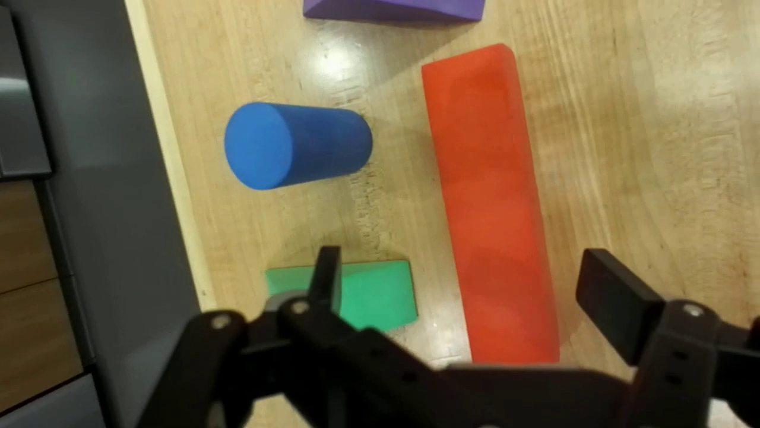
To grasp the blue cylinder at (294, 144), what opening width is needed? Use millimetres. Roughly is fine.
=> 35
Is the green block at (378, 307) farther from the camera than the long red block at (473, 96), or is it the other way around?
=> green block
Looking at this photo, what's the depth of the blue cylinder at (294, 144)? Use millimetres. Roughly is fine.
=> 184
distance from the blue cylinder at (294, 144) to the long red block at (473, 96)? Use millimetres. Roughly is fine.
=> 78
